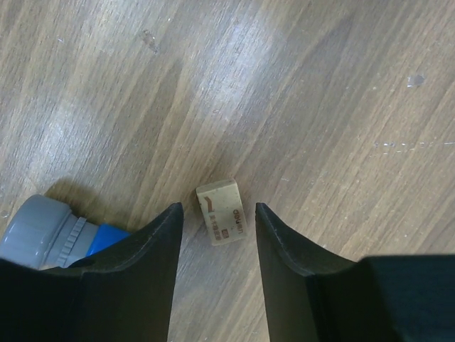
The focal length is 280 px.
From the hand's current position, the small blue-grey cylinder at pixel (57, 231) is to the left.
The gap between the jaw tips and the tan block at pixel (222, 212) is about 0.3 cm.
